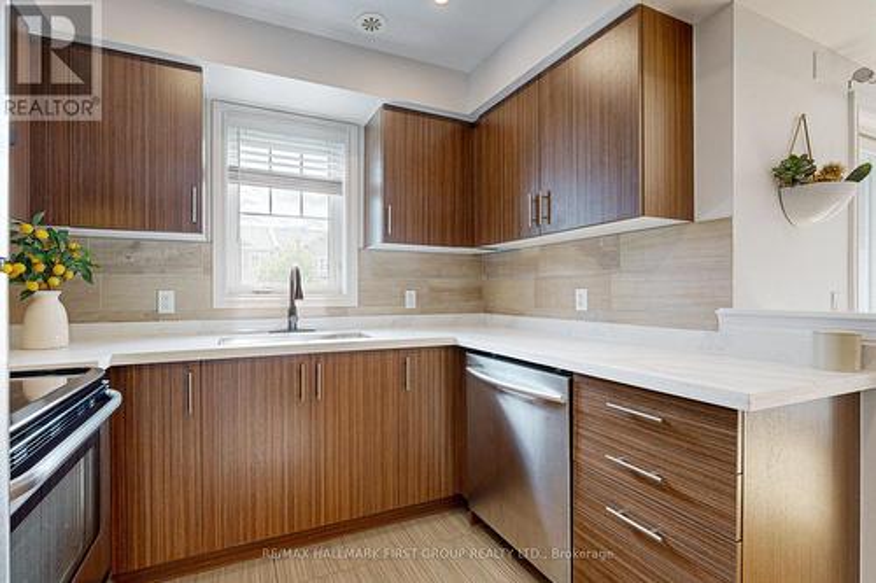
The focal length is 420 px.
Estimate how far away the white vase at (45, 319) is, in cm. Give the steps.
Opposite edges: (45, 290), (45, 349)
Actual size ≈ 23.9 cm
Size in pixels = 349 − 290 = 59 px
Depth = focal length × actual size ÷ size in pixels = 420 × 23.9 ÷ 59 = 170.1 cm
